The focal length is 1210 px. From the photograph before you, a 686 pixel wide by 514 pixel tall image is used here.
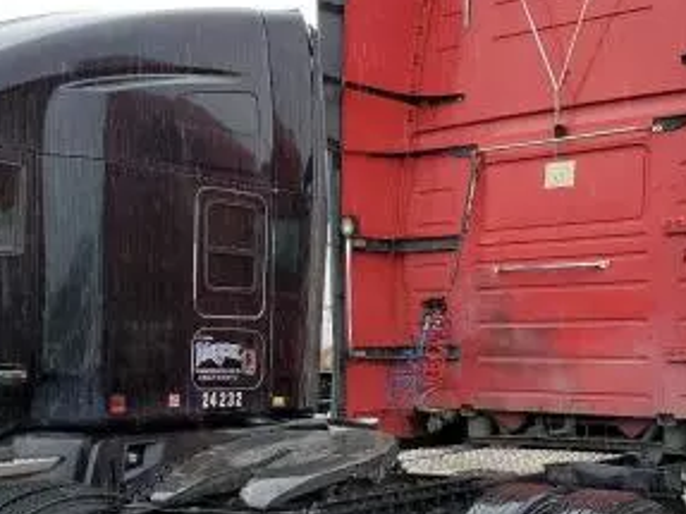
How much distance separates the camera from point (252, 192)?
6.71m

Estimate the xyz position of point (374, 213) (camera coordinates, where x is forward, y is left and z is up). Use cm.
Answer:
(609, -15, 21)

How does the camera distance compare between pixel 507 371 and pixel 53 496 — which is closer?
pixel 53 496

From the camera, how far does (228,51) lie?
675 centimetres

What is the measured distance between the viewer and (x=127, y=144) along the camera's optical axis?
249 inches

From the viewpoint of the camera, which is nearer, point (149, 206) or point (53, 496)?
point (53, 496)

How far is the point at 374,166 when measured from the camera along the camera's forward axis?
20.0 feet

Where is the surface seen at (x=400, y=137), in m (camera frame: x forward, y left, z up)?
(6.22, -0.29, 0.60)

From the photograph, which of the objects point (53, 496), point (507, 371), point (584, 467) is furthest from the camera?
point (507, 371)

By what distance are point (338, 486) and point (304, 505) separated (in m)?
0.25

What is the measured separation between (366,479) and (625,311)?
1.73m

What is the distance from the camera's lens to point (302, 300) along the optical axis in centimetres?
687

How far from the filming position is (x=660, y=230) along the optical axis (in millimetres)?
5363

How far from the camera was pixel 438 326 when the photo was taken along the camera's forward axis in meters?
6.08

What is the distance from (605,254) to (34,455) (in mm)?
2962

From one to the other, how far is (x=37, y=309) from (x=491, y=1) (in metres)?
2.75

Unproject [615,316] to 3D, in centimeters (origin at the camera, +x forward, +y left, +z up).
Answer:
(547, -123, -27)

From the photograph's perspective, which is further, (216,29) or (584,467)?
(216,29)

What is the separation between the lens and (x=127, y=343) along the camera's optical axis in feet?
20.4

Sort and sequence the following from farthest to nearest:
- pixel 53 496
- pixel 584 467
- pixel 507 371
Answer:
pixel 507 371 > pixel 584 467 > pixel 53 496

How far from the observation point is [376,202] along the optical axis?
611cm

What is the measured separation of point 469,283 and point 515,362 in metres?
0.46

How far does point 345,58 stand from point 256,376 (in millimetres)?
1855
